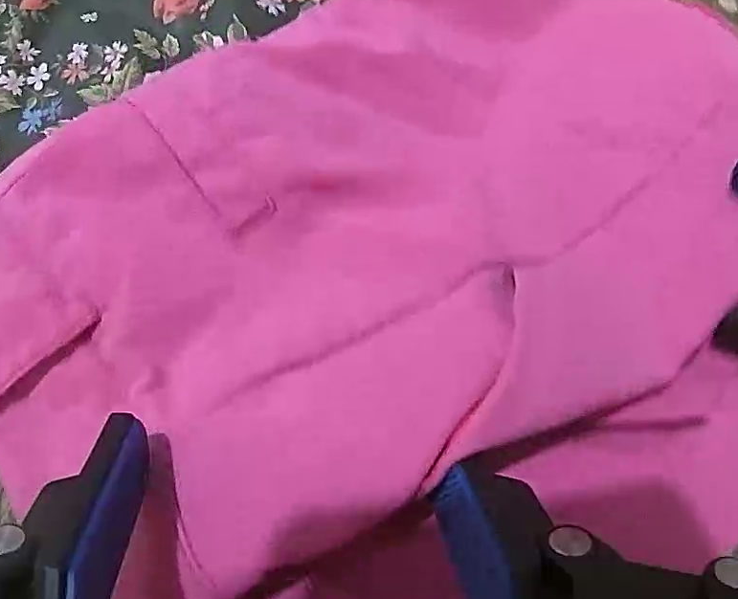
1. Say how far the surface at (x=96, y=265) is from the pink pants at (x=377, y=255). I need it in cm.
About 7.7 cm apart.
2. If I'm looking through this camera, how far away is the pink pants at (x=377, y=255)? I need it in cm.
Roughly 16.1 cm from the viewpoint.
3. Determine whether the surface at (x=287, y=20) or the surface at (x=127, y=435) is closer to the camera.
The surface at (x=127, y=435) is in front.
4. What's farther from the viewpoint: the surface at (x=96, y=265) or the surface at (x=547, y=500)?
Probably the surface at (x=96, y=265).
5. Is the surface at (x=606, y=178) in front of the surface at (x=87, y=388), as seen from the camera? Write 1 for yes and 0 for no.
0
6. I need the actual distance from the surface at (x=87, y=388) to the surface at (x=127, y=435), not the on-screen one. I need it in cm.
Close to 4.5 cm.
